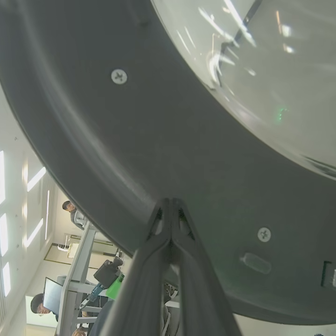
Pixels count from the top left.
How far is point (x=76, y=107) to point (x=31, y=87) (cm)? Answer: Around 2.0cm.
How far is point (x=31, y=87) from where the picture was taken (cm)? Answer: It's about 9.8cm away.
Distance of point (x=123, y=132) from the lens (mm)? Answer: Looks like 111mm.
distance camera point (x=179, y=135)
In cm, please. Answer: Point (x=179, y=135) sits about 11.8cm away.
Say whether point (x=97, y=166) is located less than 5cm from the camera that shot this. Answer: No
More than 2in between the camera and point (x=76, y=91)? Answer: Yes
